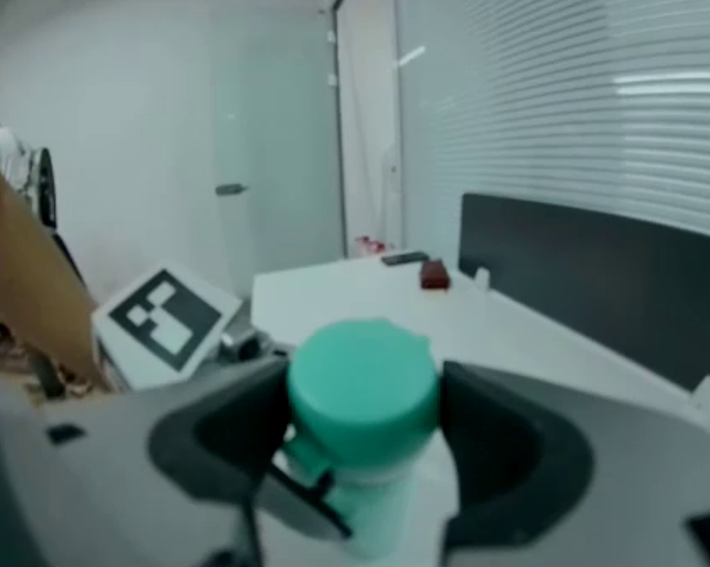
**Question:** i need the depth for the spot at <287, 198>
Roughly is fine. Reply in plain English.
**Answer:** The range from the camera to the spot at <287, 198> is 177 centimeters.

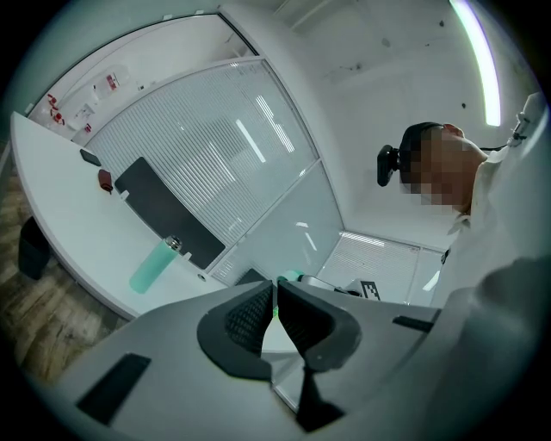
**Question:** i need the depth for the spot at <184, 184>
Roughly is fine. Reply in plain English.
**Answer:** The range from the camera to the spot at <184, 184> is 72 centimeters.

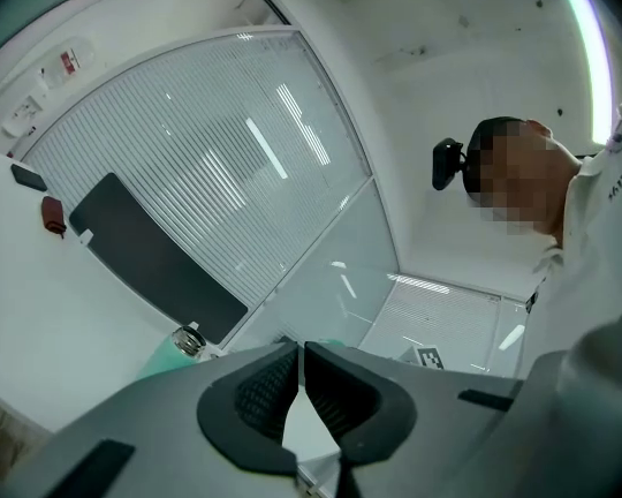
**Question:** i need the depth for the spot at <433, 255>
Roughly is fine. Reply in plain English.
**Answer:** The range from the camera to the spot at <433, 255> is 176 centimeters.

